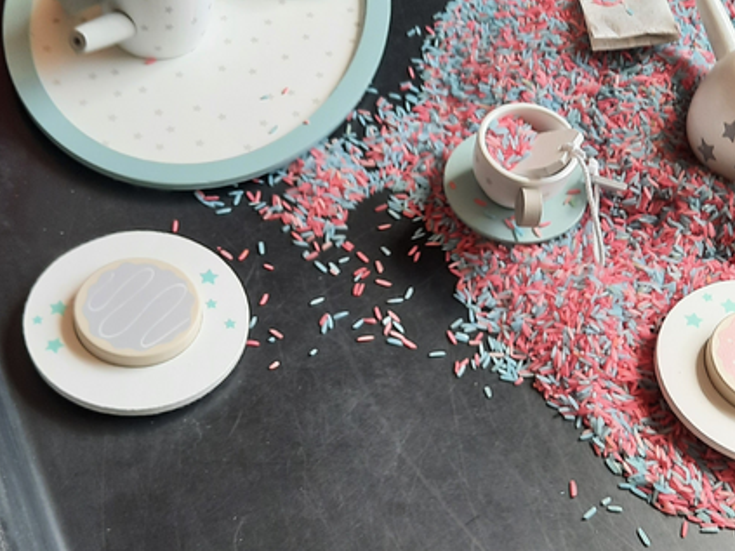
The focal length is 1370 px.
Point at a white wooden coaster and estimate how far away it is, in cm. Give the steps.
Pixel: (143, 379)
Edge pixels: (25, 338), (249, 318)
Apparent span = √((249 − 25)² + (338 − 318)²) = 225 px
True span ≈ 11.2 cm
Depth = focal length × true span / apparent span = 1370 × 11.2 / 225 = 68.2 cm
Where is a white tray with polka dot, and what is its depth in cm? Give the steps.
Pixel: (205, 87)
Edge pixels: (11, 73), (372, 73)
Apparent span = 372 − 11 = 361 px
True span ≈ 20.7 cm
Depth = focal length × true span / apparent span = 1370 × 20.7 / 361 = 78.6 cm
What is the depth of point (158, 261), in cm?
69.6
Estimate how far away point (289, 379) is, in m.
0.69
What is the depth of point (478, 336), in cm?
70.5
